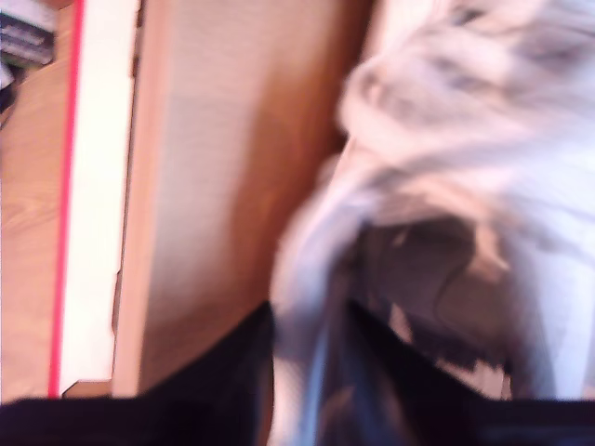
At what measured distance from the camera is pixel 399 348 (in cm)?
9.8

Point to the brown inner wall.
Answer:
(205, 186)

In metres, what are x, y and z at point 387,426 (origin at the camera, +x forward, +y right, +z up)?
(0.090, 0.018, -0.043)

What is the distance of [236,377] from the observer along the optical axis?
8.7cm

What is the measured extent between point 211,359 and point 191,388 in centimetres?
1.2

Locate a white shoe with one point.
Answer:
[447, 186]

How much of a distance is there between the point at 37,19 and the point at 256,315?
399 mm

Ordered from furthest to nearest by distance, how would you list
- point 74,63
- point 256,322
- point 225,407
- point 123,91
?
point 74,63
point 123,91
point 256,322
point 225,407

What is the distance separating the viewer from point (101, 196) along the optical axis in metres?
0.308

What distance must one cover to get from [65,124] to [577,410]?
1.395 feet

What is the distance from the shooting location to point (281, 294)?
11.6cm

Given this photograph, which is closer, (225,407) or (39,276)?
(225,407)

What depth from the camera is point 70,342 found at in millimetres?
352

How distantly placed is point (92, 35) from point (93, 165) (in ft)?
0.291

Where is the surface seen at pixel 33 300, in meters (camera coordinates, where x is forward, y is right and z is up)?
(0.401, -0.254, -0.073)

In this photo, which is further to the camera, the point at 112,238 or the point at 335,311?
the point at 112,238

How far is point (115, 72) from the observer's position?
11.64 inches

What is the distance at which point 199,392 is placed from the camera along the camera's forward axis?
80 millimetres

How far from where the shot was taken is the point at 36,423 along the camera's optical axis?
0.176ft
